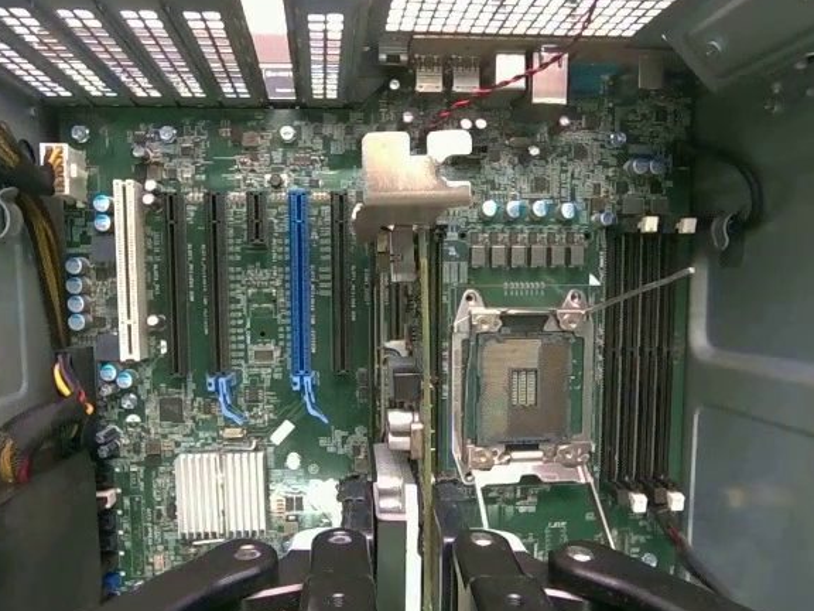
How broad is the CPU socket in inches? roughly 3.0 inches
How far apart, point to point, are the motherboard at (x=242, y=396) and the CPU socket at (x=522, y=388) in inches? roughly 5.7 inches
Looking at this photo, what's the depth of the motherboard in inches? roughly 11.1 inches
